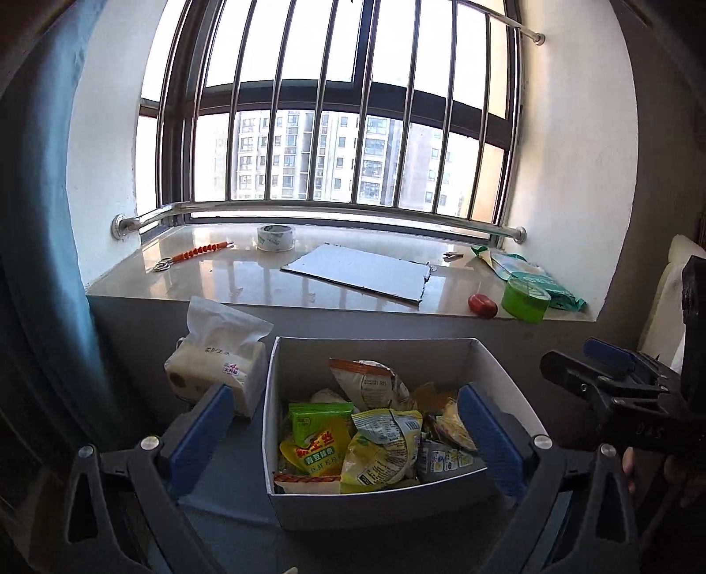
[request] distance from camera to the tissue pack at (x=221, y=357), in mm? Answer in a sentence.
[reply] The camera is 335mm from the tissue pack at (x=221, y=357).
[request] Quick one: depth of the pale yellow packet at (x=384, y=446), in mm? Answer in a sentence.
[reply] It's roughly 234mm from the lens.
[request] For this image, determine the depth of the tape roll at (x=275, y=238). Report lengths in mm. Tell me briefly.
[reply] Looks like 612mm.
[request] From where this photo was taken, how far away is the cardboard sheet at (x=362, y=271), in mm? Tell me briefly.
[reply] Approximately 542mm.
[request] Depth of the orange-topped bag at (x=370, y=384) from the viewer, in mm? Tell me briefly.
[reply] Maybe 272mm.
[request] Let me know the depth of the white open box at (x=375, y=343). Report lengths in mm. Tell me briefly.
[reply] About 350mm.
